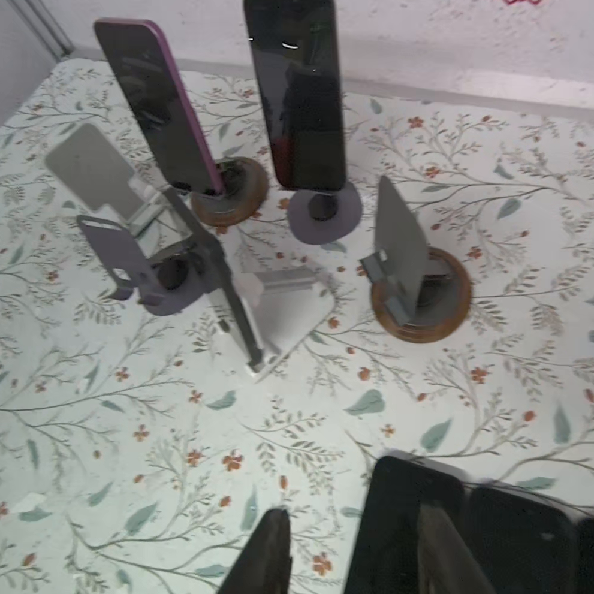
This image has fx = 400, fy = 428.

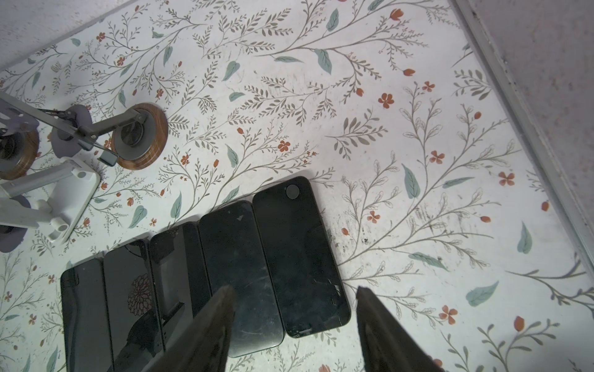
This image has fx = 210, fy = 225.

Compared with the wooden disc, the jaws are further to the right in the image.
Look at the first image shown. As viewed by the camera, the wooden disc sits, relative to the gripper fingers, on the right.
